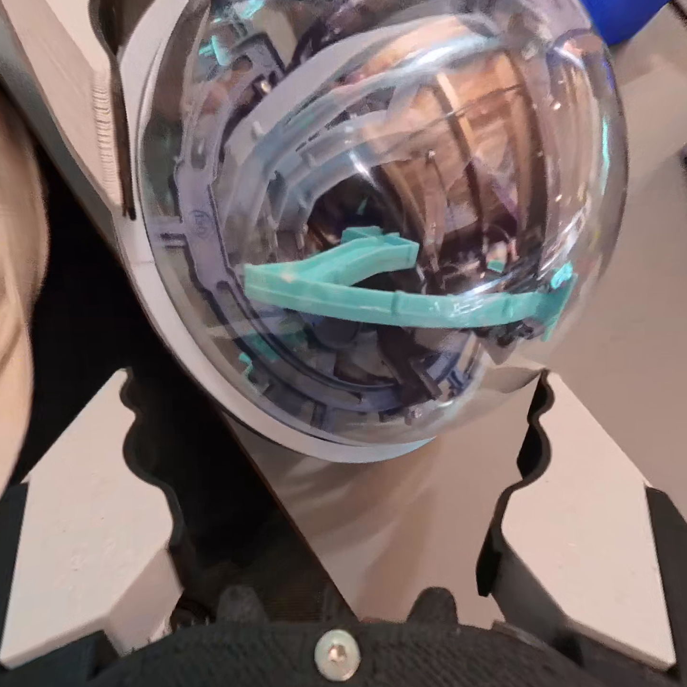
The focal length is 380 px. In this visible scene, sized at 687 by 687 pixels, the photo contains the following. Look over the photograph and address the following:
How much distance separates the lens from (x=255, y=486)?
22.7 centimetres

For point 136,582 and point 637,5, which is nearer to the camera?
point 136,582

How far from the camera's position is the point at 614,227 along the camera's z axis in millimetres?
113

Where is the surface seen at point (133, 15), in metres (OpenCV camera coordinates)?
(-0.076, -0.115, 0.152)

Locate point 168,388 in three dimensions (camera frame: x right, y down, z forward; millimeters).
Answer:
(-118, 33, 254)

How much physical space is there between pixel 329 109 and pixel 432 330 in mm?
55

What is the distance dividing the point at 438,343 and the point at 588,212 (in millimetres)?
51

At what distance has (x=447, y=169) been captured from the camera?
0.093m

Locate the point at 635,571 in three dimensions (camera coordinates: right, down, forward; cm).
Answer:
(4.8, 3.8, 6.0)

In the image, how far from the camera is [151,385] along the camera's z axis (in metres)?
0.255

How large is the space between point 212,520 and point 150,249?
0.706 ft

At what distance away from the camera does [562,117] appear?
3.90 inches

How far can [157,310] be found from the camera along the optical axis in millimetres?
98

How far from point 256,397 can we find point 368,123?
7.1 cm

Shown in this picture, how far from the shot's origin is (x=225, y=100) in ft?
0.310

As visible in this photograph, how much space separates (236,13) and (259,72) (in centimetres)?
1.8

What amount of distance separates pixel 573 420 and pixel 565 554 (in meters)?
0.043

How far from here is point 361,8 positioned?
0.097 metres

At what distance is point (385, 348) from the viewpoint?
0.336ft
